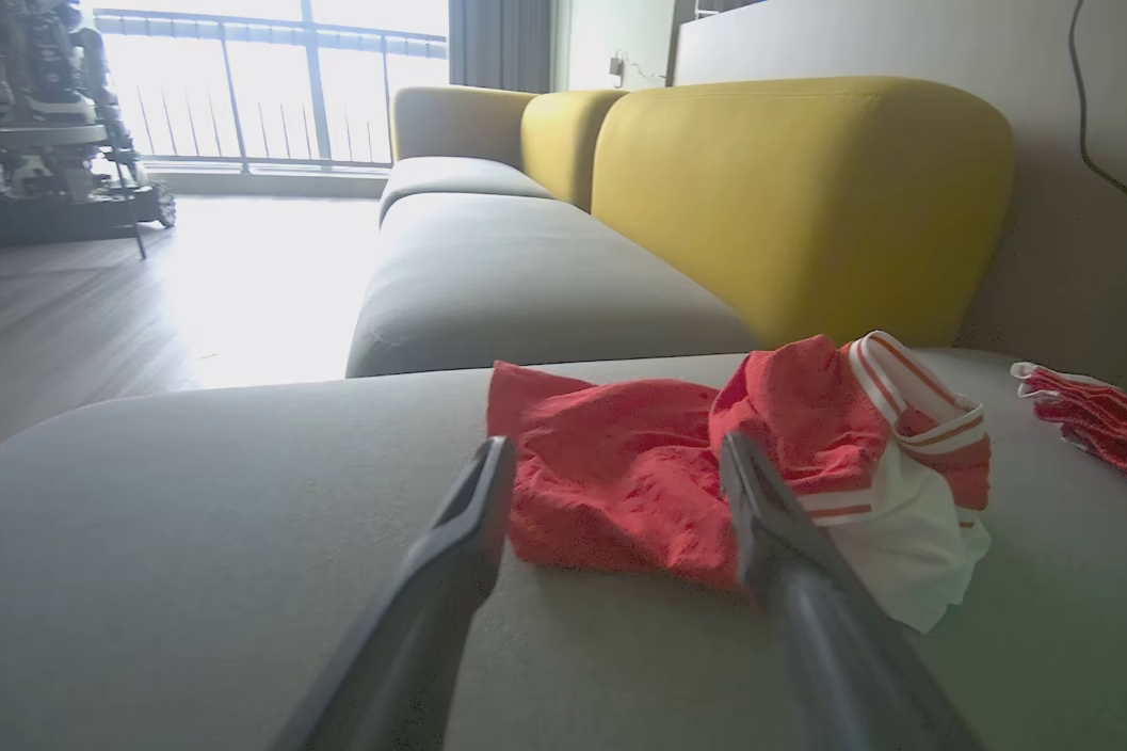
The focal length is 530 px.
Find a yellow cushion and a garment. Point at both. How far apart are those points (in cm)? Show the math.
Yellow cushion: pixel (814, 190), depth ≈ 72.8 cm
Garment: pixel (871, 438), depth ≈ 28.2 cm
Difference across the image ≈ 32.2 cm
Depth difference = 72.8 - 28.2 = 44.6 cm
Distance = √(difference across the image² + depth difference²) = √(32.2² + 44.6²) = 55.0 cm
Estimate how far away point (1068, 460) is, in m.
0.41
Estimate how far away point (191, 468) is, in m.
0.33
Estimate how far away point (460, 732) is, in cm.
20.1
